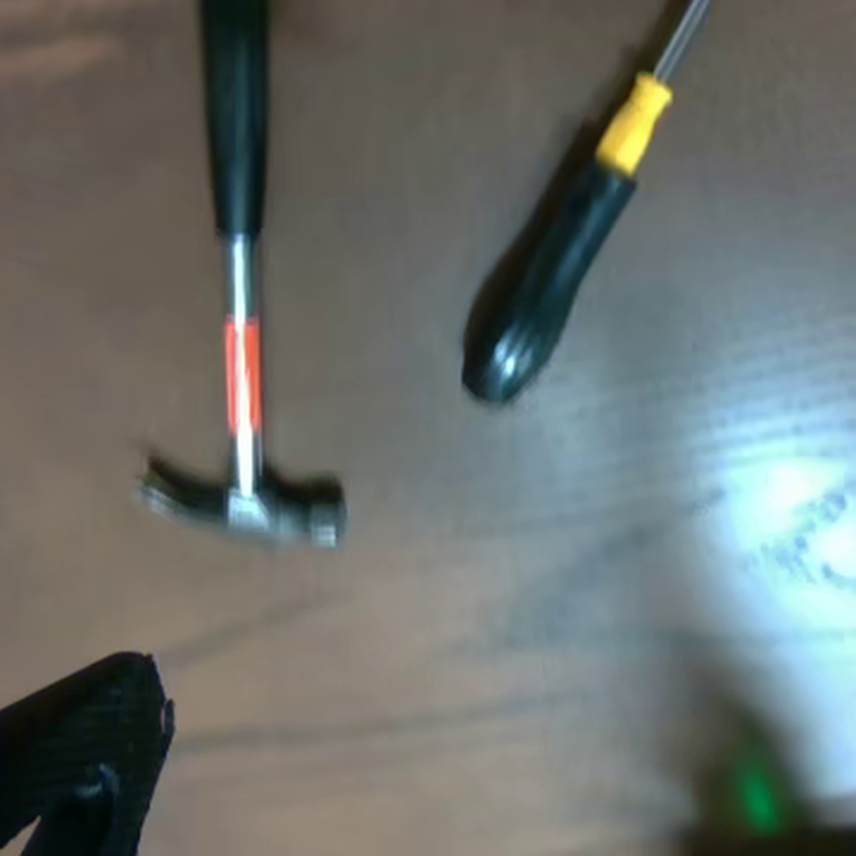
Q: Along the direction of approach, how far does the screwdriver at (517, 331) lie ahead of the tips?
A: 14.0 centimetres.
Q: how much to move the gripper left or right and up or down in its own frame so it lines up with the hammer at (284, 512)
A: Left 8.6 centimetres, down 6.5 centimetres.
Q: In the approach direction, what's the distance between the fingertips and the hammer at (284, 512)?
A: 14.7 centimetres.
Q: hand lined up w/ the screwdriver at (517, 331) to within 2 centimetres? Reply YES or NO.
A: YES.
